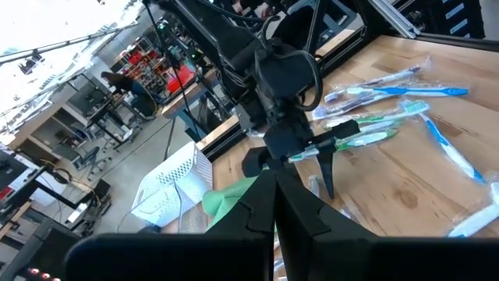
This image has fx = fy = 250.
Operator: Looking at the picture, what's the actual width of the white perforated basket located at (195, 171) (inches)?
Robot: The physical width of the white perforated basket located at (195, 171) comes out to 8.7 in.
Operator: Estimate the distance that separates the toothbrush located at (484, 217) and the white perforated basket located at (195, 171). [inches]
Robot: Between the toothbrush located at (484, 217) and the white perforated basket located at (195, 171), the distance is 19.5 in.
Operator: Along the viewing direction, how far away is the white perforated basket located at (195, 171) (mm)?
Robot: The white perforated basket located at (195, 171) appears at a camera distance of 587 mm.
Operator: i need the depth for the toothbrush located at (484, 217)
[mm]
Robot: Relative to the camera, the toothbrush located at (484, 217) sits at a depth of 252 mm.
